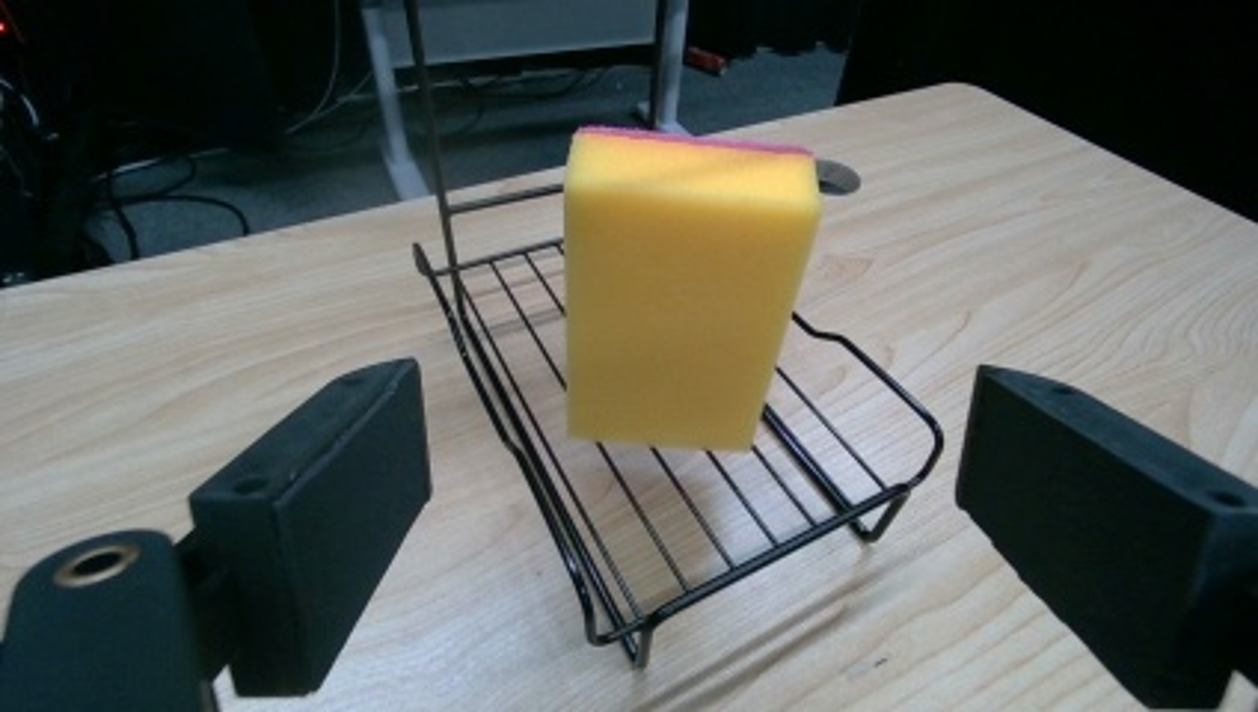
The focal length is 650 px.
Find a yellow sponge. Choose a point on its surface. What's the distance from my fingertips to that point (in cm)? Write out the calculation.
Where the fingertips would meet: at (684, 399), depth ≈ 11.4 cm
Yellow sponge: at (692, 212), depth ≈ 17.0 cm
Ahead = object depth - fingertip depth = 17.0 - 11.4 = 5.6 cm
Right of the fingertips ≈ 0.7 cm
Down from the fingertips ≈ -4.6 cm
Straight-line distance = sqrt(ahead^2 + right^2 + down^2) = sqrt(5.6^2 + 0.7^2 + (-4.6)^2) = 7.3 cm
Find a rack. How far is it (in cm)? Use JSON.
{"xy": [669, 520], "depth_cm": 26.2}
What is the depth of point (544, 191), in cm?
32.9
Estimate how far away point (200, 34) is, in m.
1.282
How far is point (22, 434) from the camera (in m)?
0.268
